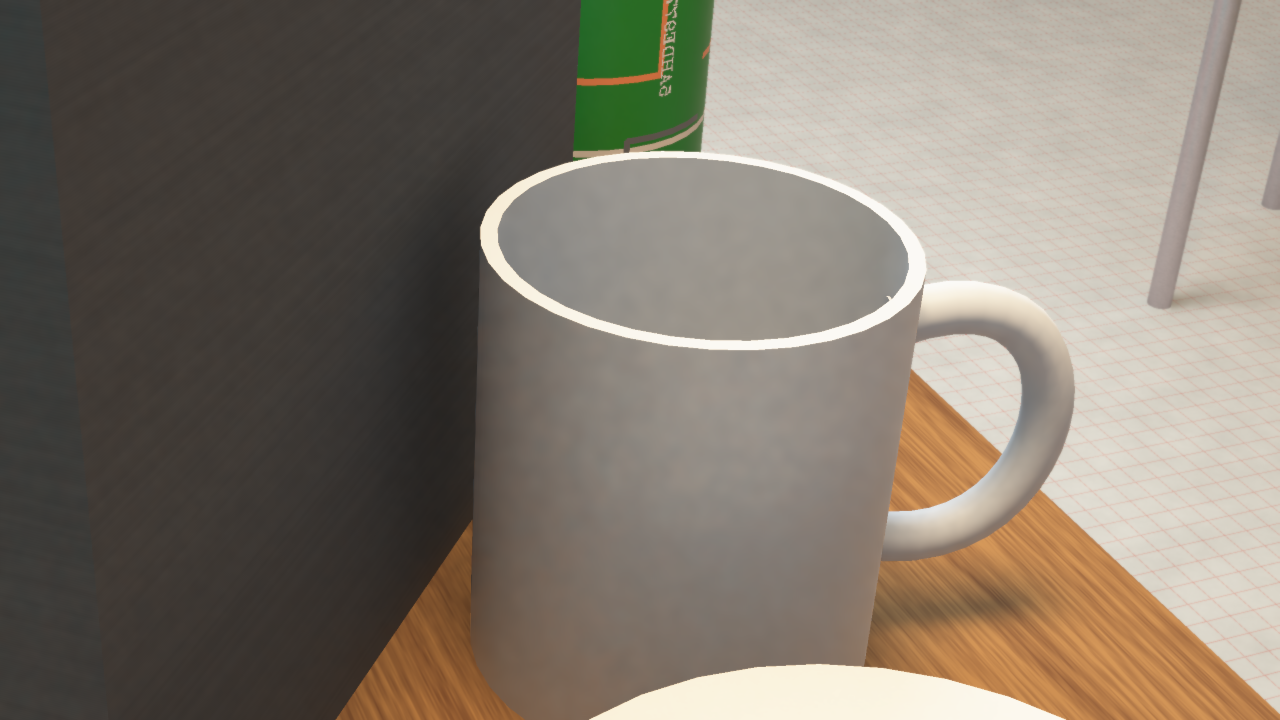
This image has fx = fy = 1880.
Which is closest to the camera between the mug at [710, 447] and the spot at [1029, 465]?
the mug at [710, 447]
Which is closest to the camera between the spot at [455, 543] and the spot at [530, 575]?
the spot at [530, 575]
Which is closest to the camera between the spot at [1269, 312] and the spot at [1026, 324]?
the spot at [1026, 324]
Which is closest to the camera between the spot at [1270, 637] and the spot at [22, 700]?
the spot at [22, 700]
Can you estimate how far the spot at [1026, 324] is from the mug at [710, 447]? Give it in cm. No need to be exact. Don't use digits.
seven centimetres
